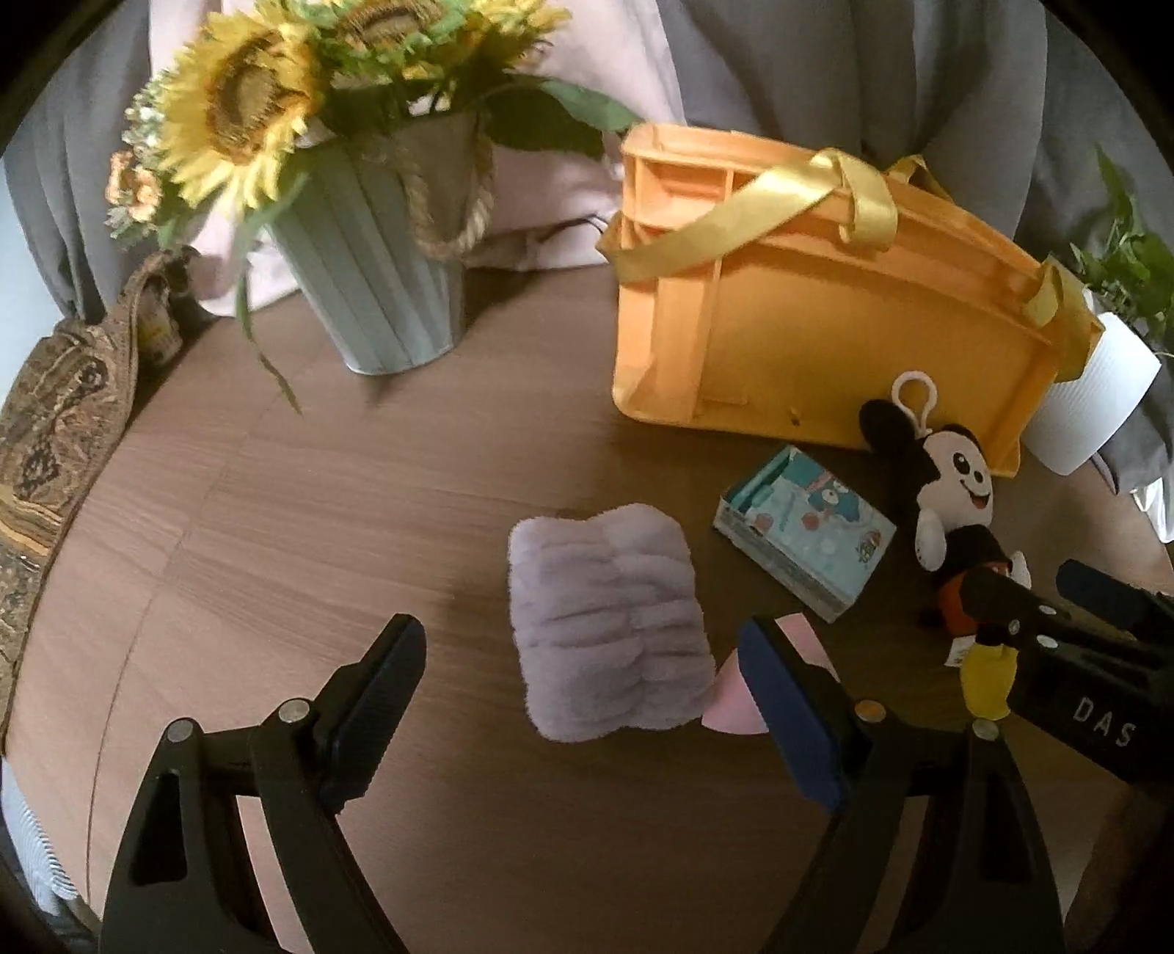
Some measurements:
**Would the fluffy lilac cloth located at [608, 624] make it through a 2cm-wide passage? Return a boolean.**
False

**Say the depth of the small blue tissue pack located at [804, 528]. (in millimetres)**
Around 167mm.

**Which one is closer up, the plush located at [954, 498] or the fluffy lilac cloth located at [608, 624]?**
That would be the fluffy lilac cloth.

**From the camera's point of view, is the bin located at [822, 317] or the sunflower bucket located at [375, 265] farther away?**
I think the sunflower bucket.

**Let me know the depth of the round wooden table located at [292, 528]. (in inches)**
Close to 8.0in.

